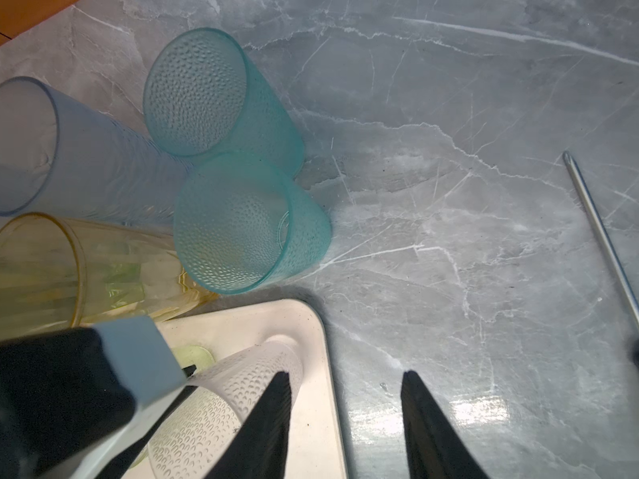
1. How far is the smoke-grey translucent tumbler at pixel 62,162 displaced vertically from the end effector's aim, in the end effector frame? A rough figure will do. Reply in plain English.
Jog 0.05 m up.
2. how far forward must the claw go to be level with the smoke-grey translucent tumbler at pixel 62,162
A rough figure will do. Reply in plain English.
Close to 0.10 m.
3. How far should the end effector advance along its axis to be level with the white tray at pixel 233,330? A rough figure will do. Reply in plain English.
Around 0.14 m to go.
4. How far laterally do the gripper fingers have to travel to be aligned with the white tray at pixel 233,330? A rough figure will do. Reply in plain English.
0.12 m left or so.
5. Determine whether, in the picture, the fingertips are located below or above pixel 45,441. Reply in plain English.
In the picture, the fingertips are above pixel 45,441.
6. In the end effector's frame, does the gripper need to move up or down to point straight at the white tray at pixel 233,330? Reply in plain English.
You'd move down.
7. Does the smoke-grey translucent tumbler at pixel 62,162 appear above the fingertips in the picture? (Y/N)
Y.
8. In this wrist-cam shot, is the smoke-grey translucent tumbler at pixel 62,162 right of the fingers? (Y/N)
N
